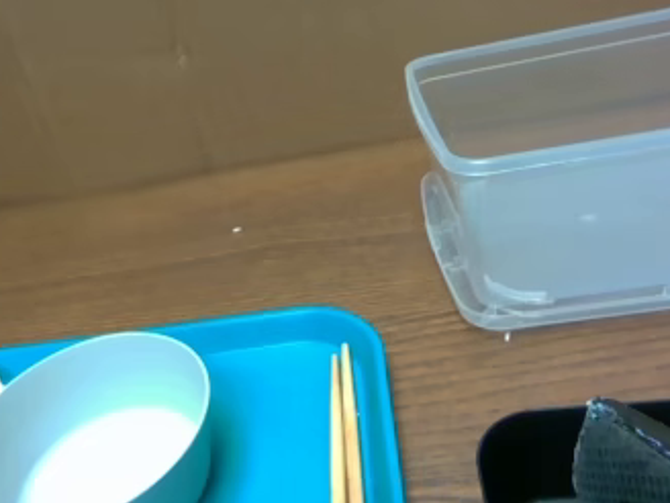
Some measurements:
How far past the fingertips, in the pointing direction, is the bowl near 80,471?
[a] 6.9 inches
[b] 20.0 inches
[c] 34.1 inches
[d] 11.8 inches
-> a
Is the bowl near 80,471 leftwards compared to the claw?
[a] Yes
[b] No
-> a
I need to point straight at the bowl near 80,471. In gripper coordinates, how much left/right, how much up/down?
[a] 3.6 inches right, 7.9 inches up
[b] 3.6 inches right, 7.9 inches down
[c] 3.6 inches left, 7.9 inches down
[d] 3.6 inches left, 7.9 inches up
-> c
